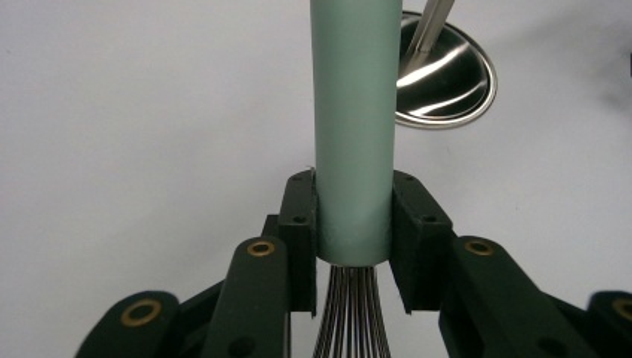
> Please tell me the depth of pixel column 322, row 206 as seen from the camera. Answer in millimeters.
90 mm
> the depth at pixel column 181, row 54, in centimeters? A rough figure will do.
27 cm
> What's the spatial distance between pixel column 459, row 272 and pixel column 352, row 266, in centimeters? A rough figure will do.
3 cm
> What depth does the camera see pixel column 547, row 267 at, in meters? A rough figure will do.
0.20 m
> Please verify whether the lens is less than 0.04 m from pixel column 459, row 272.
no
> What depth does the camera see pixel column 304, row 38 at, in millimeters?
295 mm
